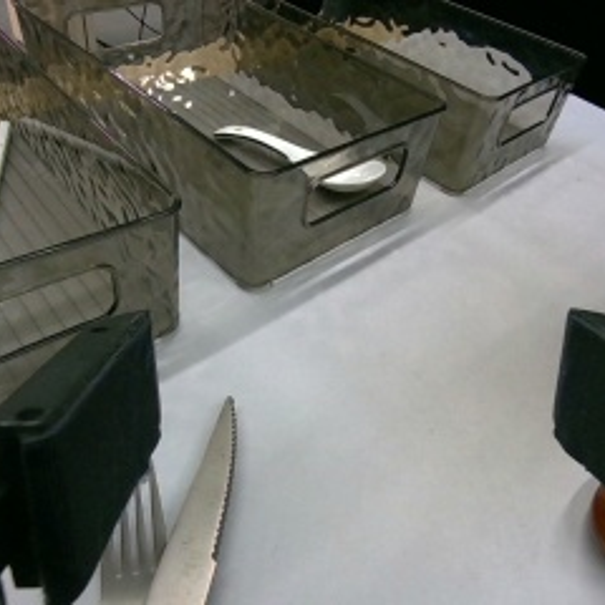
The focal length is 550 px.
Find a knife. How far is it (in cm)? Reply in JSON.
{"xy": [182, 576], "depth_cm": 19.6}
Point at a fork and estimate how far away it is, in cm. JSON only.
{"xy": [127, 560], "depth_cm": 19.4}
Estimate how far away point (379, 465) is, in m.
0.242
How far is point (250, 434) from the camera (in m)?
0.243
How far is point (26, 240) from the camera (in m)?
0.305
